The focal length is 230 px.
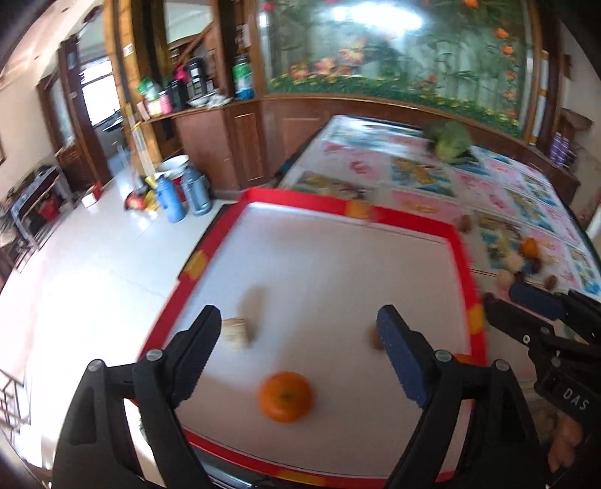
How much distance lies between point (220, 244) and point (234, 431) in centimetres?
17.5

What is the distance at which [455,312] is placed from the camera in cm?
18.0

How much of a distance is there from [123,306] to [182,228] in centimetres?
68.7

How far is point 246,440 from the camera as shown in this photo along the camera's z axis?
115 millimetres

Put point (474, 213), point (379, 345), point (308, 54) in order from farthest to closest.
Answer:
point (308, 54)
point (474, 213)
point (379, 345)

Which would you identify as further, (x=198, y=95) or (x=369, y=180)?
(x=198, y=95)

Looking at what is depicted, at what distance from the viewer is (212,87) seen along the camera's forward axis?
124.1 centimetres

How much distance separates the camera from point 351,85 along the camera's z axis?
106.0 cm

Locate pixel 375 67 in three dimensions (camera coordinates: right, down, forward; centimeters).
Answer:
(43.8, -101.9, 96.0)

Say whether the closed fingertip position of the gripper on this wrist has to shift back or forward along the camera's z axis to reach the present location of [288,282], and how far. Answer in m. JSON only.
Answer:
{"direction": "forward", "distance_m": 0.078}

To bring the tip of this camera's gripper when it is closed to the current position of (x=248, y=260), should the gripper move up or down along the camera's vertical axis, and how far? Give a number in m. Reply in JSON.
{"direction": "up", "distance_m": 0.023}

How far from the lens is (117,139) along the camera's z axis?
2.39 metres

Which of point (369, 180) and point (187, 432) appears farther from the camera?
point (369, 180)

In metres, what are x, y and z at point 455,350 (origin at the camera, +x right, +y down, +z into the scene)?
(0.137, 0.089, 0.153)

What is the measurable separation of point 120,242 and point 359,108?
6.320ft

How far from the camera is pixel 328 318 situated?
0.18 m

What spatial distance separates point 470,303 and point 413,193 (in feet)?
0.70

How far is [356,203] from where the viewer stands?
0.26 m

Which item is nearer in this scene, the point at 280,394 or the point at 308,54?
the point at 280,394

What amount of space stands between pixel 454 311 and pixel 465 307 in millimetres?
12

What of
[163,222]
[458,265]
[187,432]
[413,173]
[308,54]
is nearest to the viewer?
[187,432]

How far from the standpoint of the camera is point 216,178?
1534 millimetres

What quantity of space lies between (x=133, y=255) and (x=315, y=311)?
64.33 inches

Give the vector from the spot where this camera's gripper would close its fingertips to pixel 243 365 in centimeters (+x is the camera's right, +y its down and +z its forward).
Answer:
(-4.1, 5.3, 2.4)

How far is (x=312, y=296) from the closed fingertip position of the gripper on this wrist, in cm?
6.9

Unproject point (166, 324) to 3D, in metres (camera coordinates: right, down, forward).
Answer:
(-0.108, 0.062, 0.160)

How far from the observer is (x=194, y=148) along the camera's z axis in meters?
1.40
